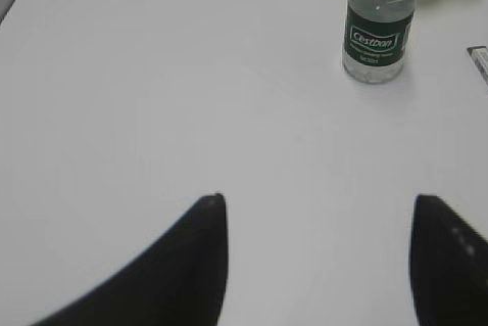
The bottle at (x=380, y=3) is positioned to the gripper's right.
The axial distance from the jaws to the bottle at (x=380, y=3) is 12.2 in.
